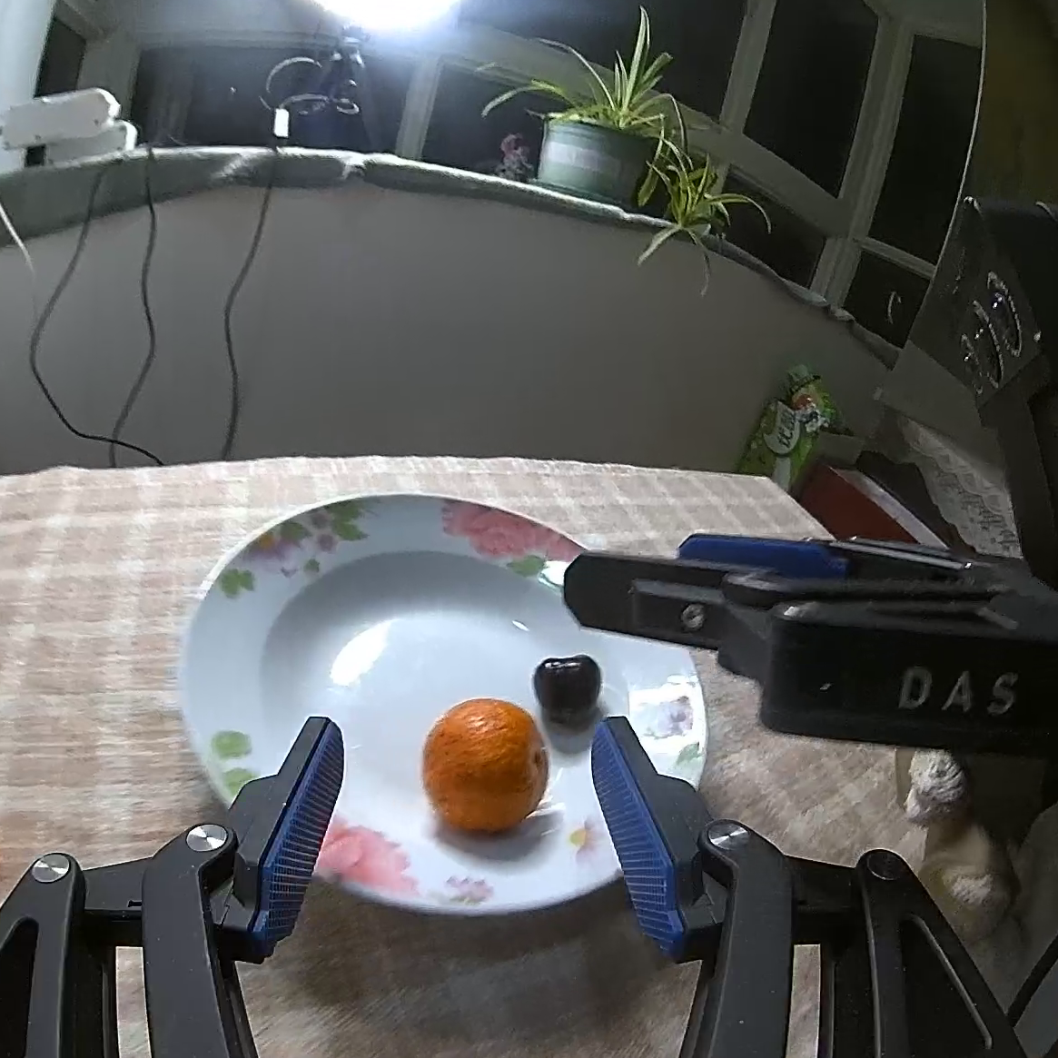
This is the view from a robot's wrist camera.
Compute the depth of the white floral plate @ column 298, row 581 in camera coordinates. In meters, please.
0.204
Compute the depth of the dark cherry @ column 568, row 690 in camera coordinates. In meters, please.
0.190
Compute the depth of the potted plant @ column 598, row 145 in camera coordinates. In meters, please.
0.501
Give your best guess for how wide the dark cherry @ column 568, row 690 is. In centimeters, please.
2.4
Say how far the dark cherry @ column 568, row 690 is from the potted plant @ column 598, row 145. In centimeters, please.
65.4
